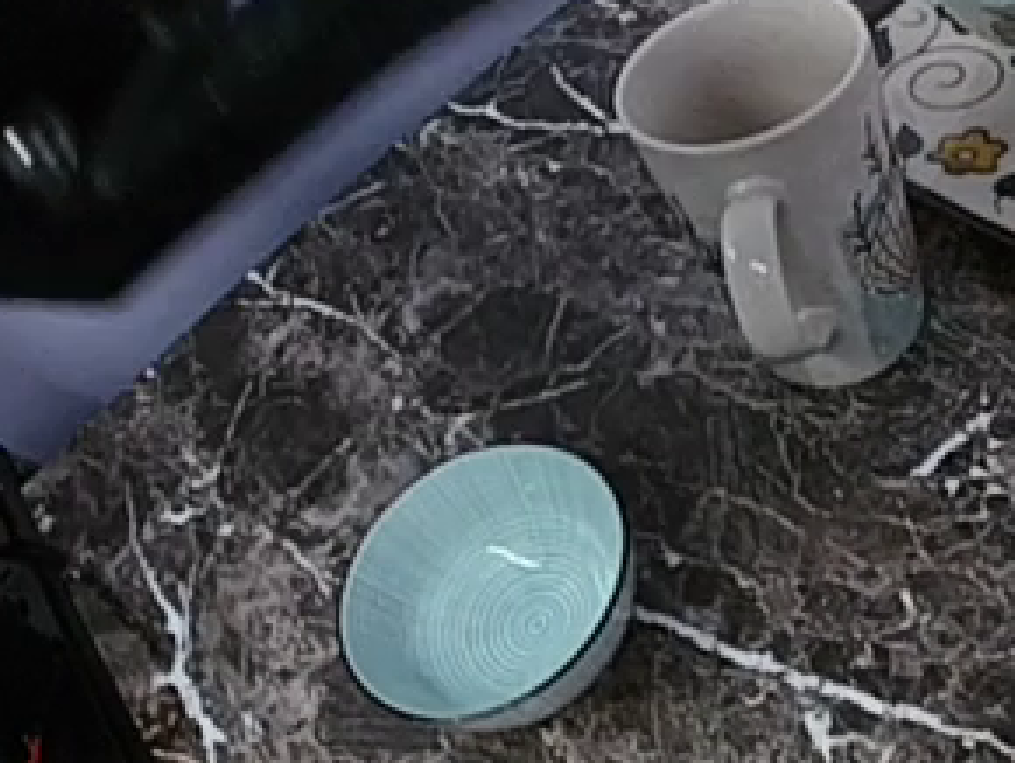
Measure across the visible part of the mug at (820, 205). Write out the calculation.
Real size ≈ 15.2 cm
Edges: (706, 5), (902, 349)
Size in the image = √((902 − 706)² + (349 − 5)²) = 396 px
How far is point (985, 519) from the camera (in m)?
0.411
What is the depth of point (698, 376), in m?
0.507
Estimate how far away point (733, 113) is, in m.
0.441
